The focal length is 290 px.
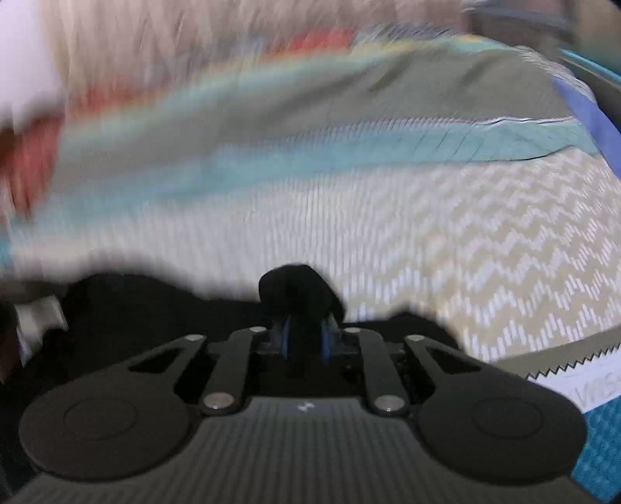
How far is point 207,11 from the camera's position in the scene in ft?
2.69

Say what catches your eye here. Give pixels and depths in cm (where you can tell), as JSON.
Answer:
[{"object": "bedcover", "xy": [466, 252], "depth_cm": 21.1}, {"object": "pants", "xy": [136, 310]}, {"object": "teal patterned cloth", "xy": [606, 446]}]

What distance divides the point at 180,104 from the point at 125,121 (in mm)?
211

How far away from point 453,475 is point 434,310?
0.16m

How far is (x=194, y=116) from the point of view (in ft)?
1.69

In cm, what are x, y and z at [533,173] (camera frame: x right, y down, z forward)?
(26.9, -8.7, 25.8)

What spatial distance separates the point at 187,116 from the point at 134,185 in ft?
0.60

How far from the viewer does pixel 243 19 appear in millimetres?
861

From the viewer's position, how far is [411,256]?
0.23 m

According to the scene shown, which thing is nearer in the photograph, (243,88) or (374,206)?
(374,206)

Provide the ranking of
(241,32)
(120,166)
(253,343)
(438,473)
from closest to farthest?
(438,473), (253,343), (120,166), (241,32)

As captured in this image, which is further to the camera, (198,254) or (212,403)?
(198,254)

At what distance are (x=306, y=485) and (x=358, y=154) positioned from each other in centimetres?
37.3

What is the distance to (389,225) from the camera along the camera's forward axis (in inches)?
10.22

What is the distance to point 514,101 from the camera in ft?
1.04

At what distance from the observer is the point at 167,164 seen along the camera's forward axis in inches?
18.40

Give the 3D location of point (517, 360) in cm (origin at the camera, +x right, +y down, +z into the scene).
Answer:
(13.2, 7.1, 13.5)

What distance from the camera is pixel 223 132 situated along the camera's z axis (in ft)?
1.51
